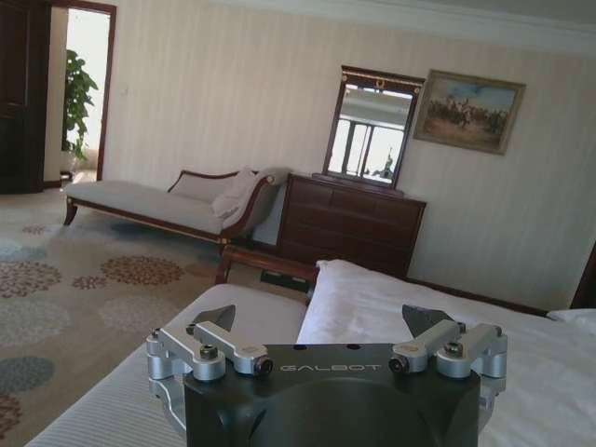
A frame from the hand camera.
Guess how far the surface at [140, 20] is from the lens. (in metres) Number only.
3.60
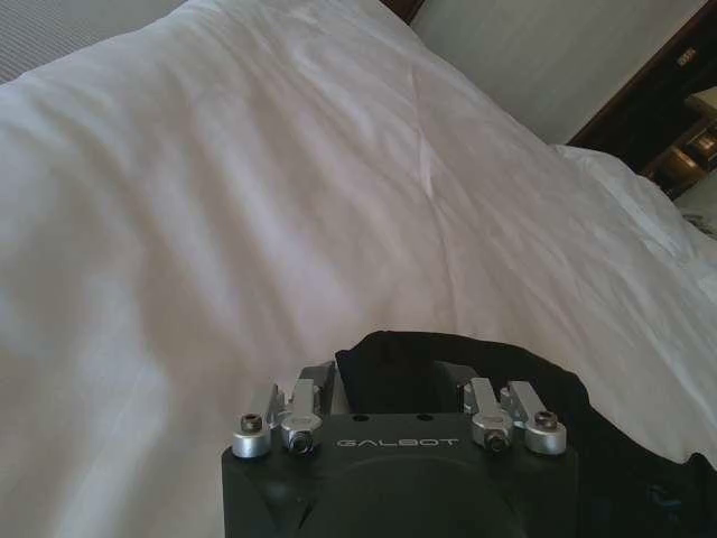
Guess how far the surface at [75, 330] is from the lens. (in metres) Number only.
0.16
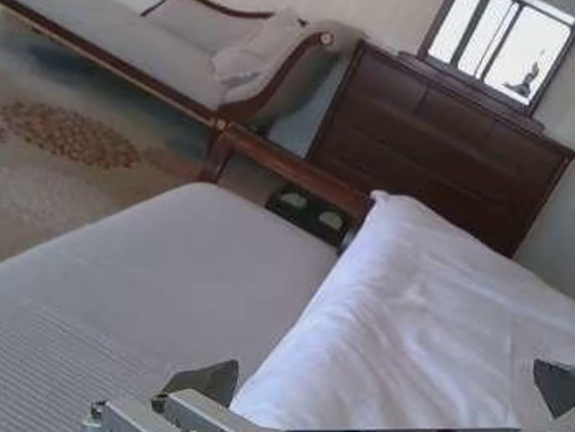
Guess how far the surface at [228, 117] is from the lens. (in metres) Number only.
3.11
